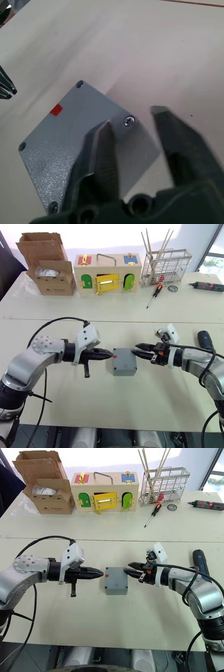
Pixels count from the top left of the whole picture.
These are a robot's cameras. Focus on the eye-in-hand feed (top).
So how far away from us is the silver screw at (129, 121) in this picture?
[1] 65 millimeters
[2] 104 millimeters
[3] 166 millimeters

2

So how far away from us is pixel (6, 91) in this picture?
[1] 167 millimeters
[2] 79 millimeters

1

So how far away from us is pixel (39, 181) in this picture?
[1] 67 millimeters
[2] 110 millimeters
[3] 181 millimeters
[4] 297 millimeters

2

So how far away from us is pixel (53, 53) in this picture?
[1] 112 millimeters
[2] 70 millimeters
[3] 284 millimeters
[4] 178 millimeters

3

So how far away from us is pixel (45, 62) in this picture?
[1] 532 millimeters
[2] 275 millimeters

2

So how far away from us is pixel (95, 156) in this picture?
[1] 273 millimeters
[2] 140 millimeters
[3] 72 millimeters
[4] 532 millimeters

3

